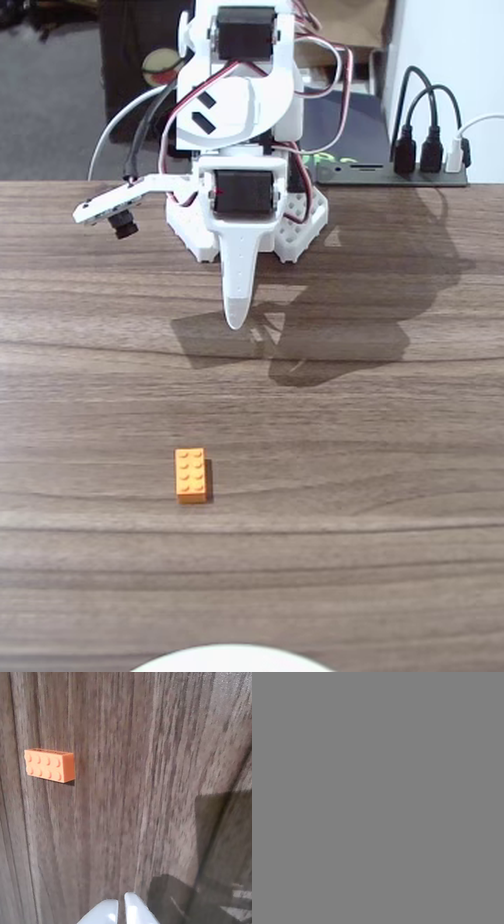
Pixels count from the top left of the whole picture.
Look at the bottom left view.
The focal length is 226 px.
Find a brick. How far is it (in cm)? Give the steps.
Pixel: (49, 766)
Edges: (47, 780), (51, 750)
Span in pixels = √((51 − 47)² + (780 − 750)²) = 30 px
Physical span ≈ 1.8 cm
Depth = focal length × physical span / span in pixels = 226 × 1.8 / 30 = 13.6 cm
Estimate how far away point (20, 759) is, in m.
0.18
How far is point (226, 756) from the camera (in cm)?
9.5
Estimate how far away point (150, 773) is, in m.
0.12
